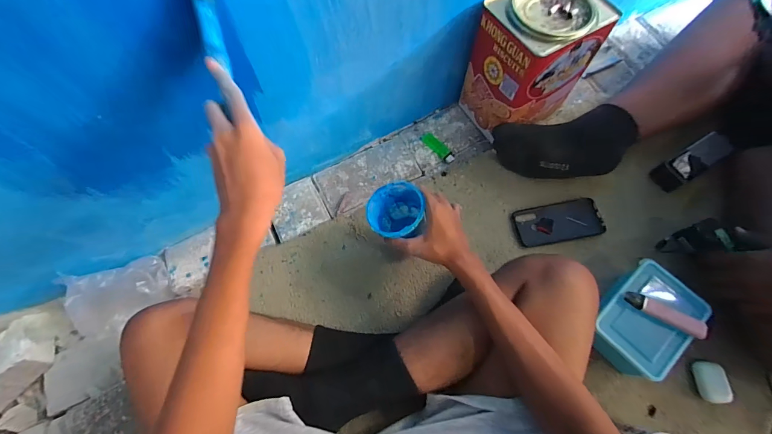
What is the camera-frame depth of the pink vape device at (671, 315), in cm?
51.6
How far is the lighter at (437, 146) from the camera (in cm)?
72.6
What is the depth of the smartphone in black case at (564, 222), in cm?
65.4
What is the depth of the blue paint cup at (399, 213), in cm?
58.0
